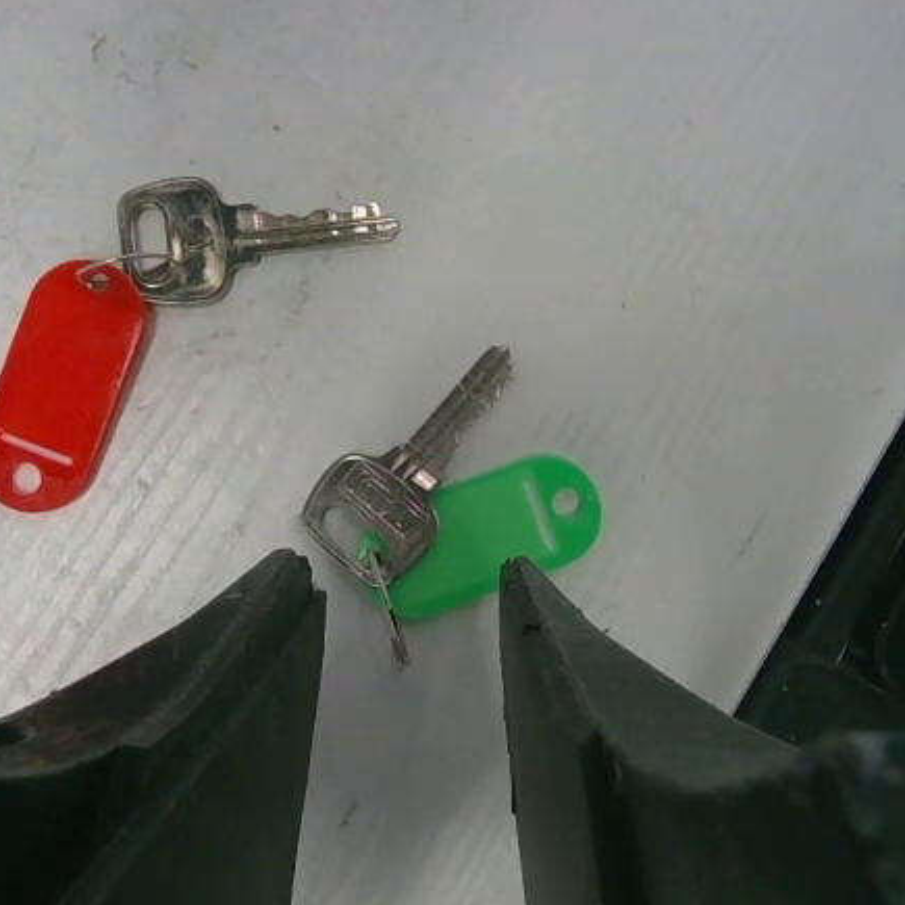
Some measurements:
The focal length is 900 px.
With the red tag as the fixed target, is the green-tagged key moved down or up in the image?
Answer:
up
Is the red tag too wide to fit between gripper fingers opened all the way to 5.2 centimetres?
Answer:
no
To place the green-tagged key at the red tag, which direction across the image would it travel, left or right?
Answer:
left
